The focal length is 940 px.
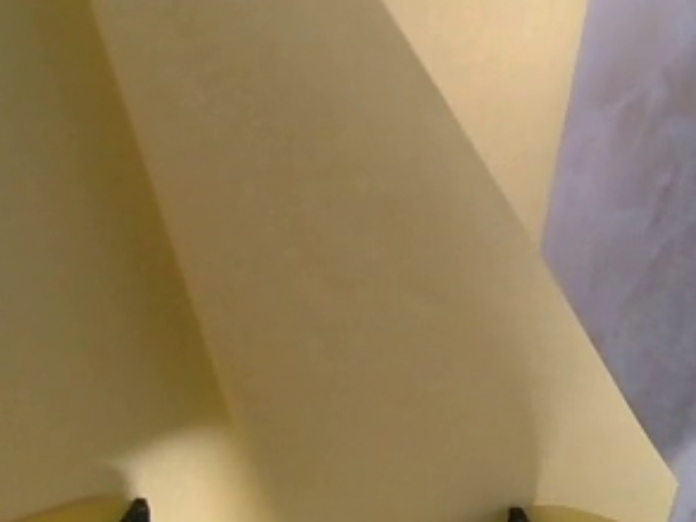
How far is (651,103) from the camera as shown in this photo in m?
0.148

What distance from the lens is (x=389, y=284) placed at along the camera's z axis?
85mm

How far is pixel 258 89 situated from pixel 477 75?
4.4 cm

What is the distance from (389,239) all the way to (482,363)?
0.017 metres

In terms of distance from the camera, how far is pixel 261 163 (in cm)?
7.8

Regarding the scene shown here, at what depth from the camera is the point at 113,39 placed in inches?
2.82

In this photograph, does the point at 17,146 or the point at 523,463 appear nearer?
the point at 17,146

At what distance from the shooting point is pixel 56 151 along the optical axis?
0.076 metres

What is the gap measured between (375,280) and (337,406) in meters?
0.013

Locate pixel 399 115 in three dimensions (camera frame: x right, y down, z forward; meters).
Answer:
(0.004, -0.012, 0.080)

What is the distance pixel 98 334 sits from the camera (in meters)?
0.085

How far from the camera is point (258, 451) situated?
9.0cm

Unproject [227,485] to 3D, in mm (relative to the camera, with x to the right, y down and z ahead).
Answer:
(-13, 24, 103)

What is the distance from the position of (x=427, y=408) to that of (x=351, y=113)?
31mm

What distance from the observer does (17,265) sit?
0.252ft

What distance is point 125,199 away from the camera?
0.269 ft

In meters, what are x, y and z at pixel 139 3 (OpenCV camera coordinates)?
(-0.016, -0.020, 0.070)

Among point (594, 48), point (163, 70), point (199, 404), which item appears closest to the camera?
point (163, 70)

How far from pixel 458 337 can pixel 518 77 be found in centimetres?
4.3

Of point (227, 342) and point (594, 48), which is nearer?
point (227, 342)

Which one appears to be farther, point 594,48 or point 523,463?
point 594,48

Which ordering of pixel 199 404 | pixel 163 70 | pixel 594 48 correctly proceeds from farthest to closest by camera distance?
pixel 594 48, pixel 199 404, pixel 163 70

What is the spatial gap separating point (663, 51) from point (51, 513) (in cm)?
11.2
